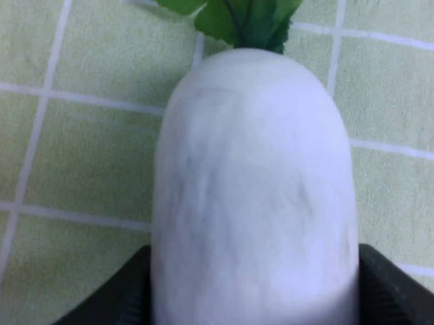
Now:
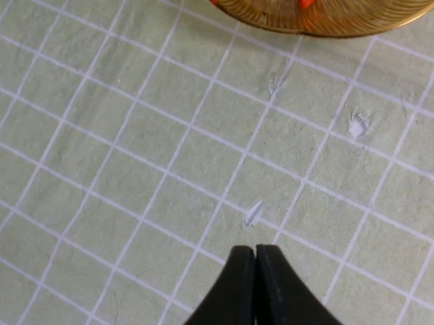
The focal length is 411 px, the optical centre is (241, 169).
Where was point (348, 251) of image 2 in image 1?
out of view
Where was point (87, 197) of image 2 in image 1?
out of view
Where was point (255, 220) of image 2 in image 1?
out of view
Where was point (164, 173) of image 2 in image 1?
out of view
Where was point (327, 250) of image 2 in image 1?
out of view
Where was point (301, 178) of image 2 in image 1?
out of view
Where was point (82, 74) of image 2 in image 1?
out of view
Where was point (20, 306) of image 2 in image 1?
out of view
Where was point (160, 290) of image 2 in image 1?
out of view
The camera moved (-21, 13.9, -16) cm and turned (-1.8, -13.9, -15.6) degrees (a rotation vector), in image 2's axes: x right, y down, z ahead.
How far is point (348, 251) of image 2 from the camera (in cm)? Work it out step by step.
Same point in image 1: out of view, so can't triangulate
Estimated depth: about 28.6 cm
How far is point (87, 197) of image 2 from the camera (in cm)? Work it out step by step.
Same point in image 1: out of view, so can't triangulate
Estimated depth: about 31.9 cm
